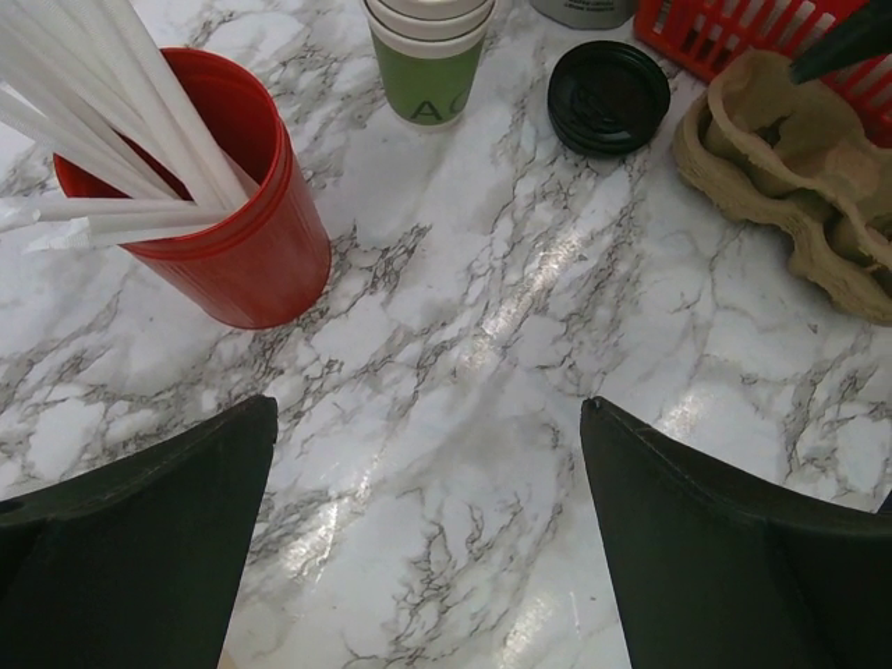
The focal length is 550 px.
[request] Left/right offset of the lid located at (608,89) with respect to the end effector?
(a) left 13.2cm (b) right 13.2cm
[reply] (b)
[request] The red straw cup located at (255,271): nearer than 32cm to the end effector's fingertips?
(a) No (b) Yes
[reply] (b)
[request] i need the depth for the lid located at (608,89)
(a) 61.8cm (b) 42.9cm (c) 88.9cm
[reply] (b)
